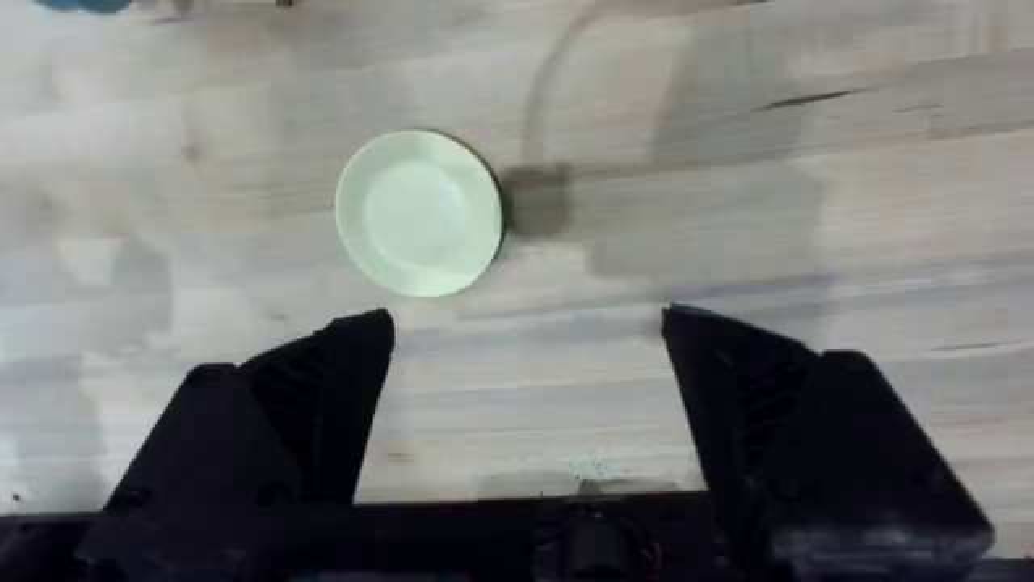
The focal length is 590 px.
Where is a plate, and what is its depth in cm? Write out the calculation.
Pixel: (417, 209)
Edges: (336, 214), (501, 214)
Size in the image = 501 - 336 = 165 px
True size: about 11.5 cm
Distance from the camera = focal length * true size / size in the image = 590 * 11.5 / 165 = 41.1 cm
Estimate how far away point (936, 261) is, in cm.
37.3
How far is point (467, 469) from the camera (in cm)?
46.4
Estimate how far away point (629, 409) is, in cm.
43.1
